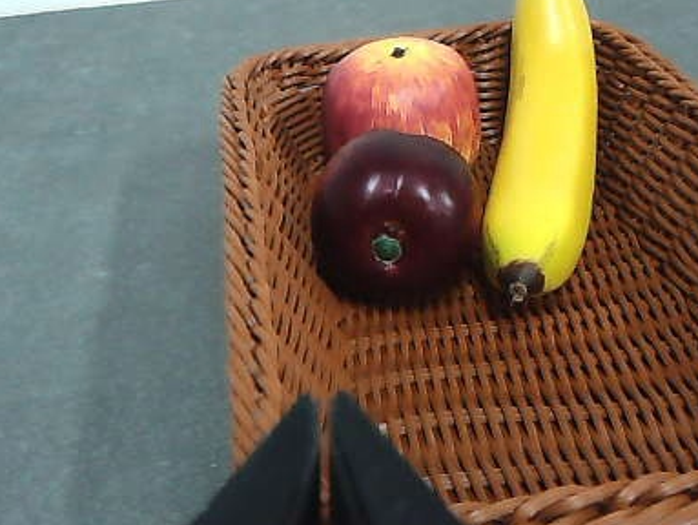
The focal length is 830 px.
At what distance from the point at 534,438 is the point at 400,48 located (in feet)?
0.57

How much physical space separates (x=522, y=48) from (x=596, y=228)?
9.0 centimetres

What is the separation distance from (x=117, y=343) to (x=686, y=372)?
20.6cm

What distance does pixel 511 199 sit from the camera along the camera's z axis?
304mm

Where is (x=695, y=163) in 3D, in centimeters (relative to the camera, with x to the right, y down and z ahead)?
(13.3, -3.8, 32.1)

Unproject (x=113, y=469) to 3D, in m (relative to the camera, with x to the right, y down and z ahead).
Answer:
(-0.076, 0.067, 0.271)

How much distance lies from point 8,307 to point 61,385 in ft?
0.20

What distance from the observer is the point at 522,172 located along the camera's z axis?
0.32 meters

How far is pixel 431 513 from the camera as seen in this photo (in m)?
0.09

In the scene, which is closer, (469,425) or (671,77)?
(469,425)

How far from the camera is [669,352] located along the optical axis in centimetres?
29.1

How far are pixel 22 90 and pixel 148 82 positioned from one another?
0.09m

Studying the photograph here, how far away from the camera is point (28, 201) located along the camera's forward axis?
41.4 centimetres

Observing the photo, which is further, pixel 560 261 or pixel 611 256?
pixel 611 256

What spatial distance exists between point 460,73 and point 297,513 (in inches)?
11.06

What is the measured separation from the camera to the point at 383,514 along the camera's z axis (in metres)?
0.09

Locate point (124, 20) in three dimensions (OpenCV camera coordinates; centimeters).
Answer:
(-17.9, -19.3, 64.7)

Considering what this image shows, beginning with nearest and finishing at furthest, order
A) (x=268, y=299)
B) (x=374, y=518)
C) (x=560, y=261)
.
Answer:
(x=374, y=518) → (x=268, y=299) → (x=560, y=261)

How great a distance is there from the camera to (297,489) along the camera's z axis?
0.10m

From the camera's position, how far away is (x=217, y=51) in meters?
0.58

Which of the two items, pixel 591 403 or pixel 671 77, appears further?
pixel 671 77

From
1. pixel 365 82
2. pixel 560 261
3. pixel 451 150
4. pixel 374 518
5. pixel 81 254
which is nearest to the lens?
pixel 374 518

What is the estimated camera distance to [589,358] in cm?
29.0
